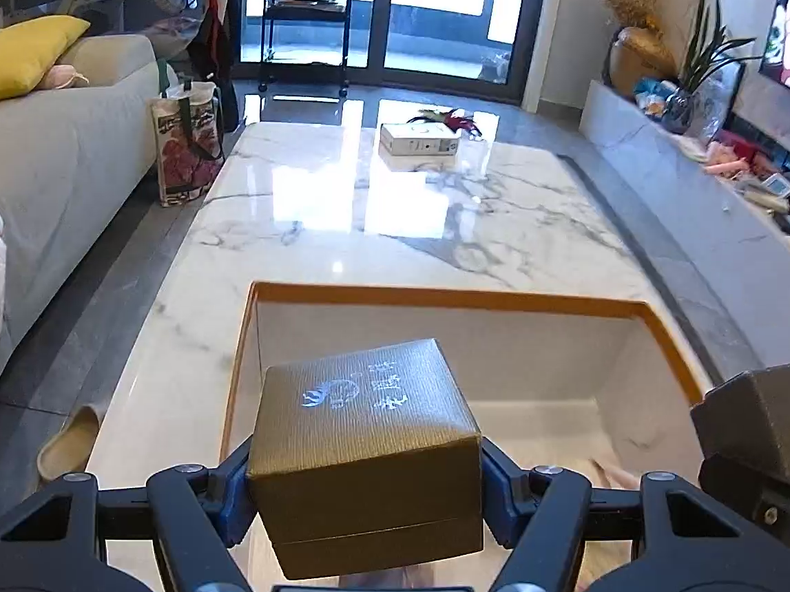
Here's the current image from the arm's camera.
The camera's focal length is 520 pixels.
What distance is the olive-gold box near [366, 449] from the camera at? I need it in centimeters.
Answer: 11.2 cm
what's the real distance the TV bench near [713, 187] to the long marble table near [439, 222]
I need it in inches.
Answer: 50.6 in
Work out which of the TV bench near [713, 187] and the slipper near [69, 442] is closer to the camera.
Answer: the slipper
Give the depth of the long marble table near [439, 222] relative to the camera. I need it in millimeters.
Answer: 647 mm
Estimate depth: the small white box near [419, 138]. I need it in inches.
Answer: 31.4 in
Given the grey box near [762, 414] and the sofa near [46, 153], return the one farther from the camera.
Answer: the sofa
